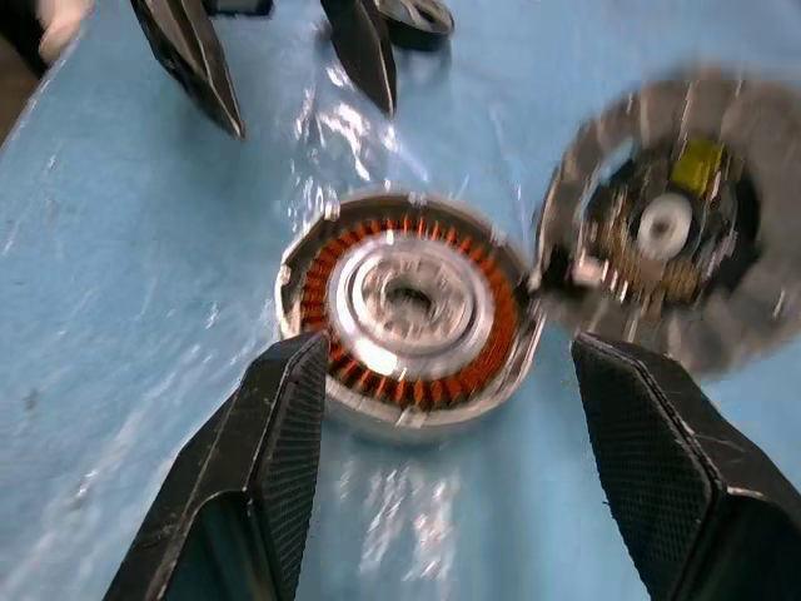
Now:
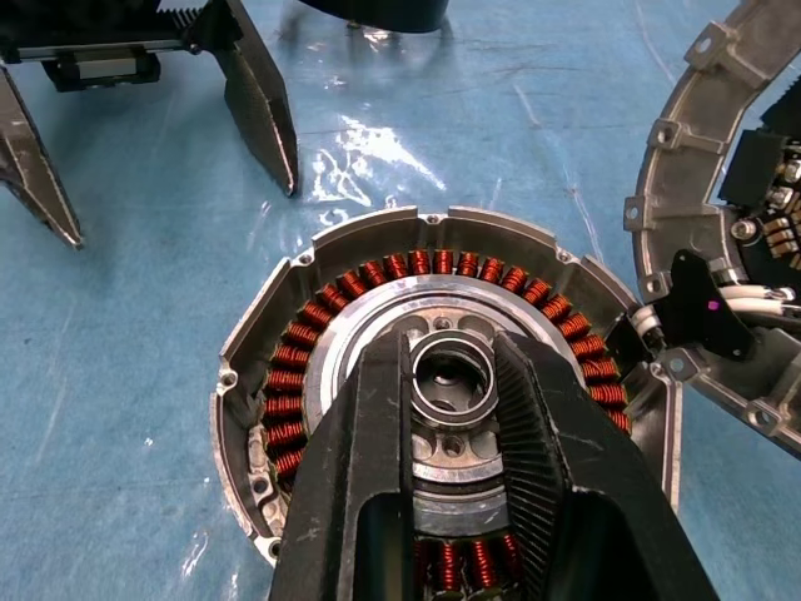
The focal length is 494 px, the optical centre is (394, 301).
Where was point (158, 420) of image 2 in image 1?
[217, 304]
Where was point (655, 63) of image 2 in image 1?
[600, 109]
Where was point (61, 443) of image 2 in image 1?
[152, 310]
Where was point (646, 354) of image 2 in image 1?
[530, 303]
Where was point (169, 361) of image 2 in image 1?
[225, 268]
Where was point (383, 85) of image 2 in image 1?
hidden
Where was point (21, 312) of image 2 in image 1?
[119, 219]
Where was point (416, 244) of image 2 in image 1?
[403, 216]
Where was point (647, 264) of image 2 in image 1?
[540, 250]
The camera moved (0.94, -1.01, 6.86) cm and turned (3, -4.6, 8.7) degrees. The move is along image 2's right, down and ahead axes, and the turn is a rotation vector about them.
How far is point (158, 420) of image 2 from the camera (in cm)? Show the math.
In image 1: (217, 304)
Lens distortion: small
With the camera's turn undone = (217, 304) rotated by (-3, 4.6, -8.7) degrees = (264, 353)
Disparity in x = 264 - 158 = 106 px
Pixels from centre = 264 - 394 = -130 px
Depth = (focal length * move right - pixels from centre * move ahead) / disparity = (494 * 0.94 - (-130) * 6.86) / 106 = (464.36 - (-891.8)) / 106 = 1356.16 / 106 = 12.8 cm
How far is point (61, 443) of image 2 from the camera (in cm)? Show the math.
In image 1: (152, 310)
Lens distortion: small
With the camera's turn undone = (152, 310) rotated by (-3, 4.6, -8.7) degrees = (204, 368)
Disparity in x = 204 - 61 = 143 px
Pixels from centre = 204 - 394 = -190 px
Depth = (focal length * move right - pixels from centre * move ahead) / disparity = (494 * 0.94 - (-190) * 6.86) / 143 = (464.36 - (-1303.4)) / 143 = 1767.76 / 143 = 12.4 cm
